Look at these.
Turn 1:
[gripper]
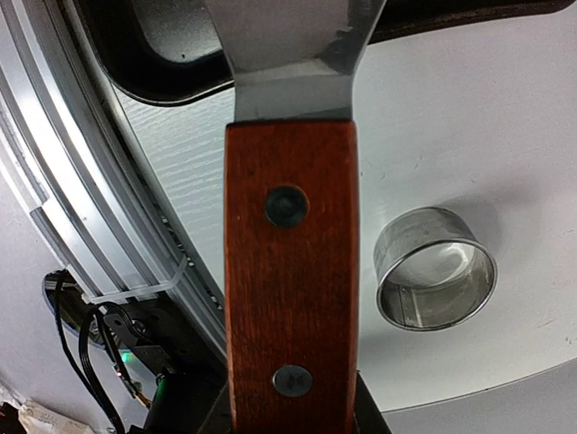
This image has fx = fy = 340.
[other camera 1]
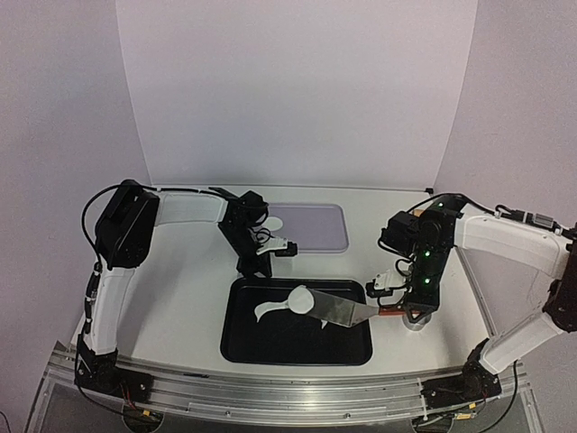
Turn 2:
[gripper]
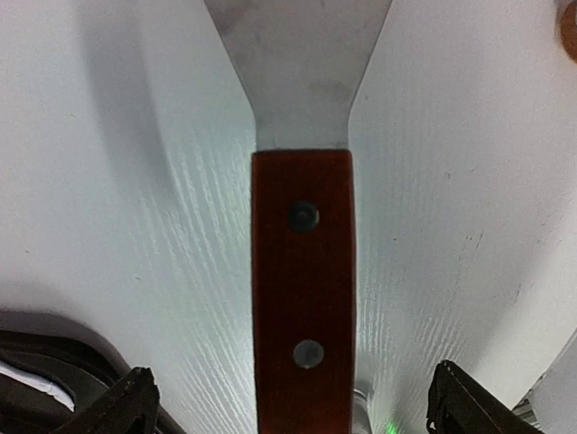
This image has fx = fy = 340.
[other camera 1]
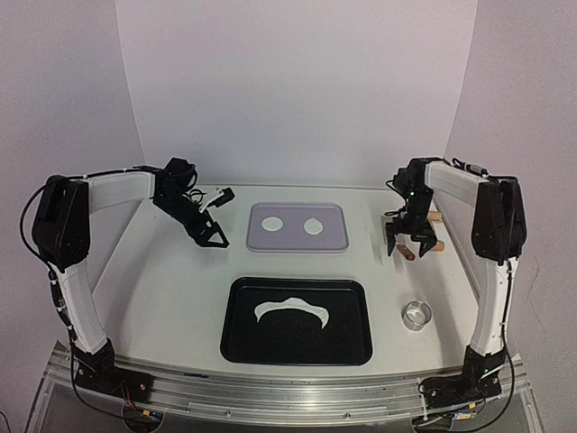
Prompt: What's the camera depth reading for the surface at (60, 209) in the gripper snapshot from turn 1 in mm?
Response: 196 mm.

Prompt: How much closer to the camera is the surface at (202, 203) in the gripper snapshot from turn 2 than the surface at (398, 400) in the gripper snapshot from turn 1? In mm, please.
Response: 170 mm.

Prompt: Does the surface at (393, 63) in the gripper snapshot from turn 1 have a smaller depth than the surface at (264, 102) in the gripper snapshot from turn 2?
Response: No.

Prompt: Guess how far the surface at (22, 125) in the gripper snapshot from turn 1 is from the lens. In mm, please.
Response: 166 mm.

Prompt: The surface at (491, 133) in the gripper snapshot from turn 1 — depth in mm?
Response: 158 mm.

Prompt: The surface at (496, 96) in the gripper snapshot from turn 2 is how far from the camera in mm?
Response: 107 mm.

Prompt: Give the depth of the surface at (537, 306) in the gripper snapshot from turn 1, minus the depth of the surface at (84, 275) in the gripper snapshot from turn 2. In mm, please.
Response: 67 mm.

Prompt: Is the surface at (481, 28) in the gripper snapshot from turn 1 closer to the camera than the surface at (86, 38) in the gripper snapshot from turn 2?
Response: No.

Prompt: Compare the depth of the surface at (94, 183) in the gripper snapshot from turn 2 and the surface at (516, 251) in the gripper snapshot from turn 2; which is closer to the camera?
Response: The surface at (94, 183) in the gripper snapshot from turn 2.

